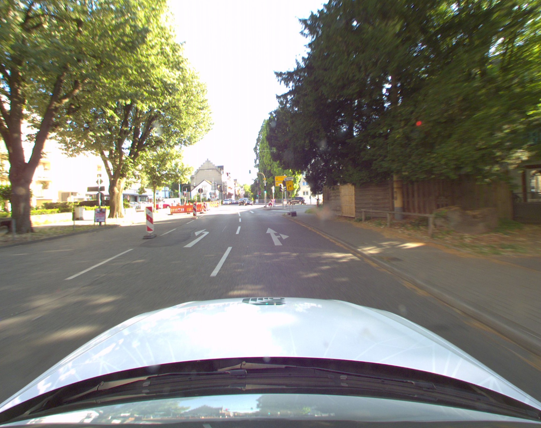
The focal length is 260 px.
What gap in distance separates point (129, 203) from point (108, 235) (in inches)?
940

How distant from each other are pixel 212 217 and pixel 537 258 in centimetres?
1699

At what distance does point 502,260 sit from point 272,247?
499cm

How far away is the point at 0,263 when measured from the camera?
6.31 m

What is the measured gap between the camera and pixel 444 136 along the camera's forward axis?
26.3ft

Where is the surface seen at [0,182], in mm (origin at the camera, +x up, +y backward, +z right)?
(3665, -29089, -31755)

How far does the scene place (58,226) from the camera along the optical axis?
14.7 m

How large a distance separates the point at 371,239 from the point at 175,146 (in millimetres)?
27922

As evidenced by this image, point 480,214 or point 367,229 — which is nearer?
point 480,214

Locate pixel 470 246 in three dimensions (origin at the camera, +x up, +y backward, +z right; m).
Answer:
(-0.74, -6.40, 4.71)

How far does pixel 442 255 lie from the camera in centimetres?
581

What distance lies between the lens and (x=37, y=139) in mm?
11749

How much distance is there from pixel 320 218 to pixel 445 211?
22.0 feet

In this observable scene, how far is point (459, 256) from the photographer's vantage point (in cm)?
566

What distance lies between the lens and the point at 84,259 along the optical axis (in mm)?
6456

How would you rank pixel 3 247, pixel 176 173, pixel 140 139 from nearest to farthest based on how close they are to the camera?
pixel 3 247 < pixel 140 139 < pixel 176 173

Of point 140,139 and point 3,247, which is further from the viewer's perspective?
point 140,139

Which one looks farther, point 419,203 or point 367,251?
point 419,203

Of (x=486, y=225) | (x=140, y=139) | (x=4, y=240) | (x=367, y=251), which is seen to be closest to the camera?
(x=367, y=251)

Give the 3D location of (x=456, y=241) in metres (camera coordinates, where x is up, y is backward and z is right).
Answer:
(-0.66, -6.83, 4.70)

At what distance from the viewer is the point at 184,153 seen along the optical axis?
31533 mm

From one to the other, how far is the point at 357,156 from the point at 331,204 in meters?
4.08

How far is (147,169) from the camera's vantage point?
28.8 m
